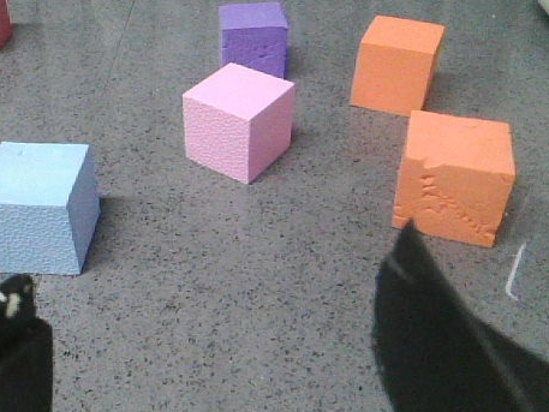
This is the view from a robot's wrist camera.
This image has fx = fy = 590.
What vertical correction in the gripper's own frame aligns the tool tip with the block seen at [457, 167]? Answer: down: 0.065 m
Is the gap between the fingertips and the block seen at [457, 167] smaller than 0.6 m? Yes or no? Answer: yes
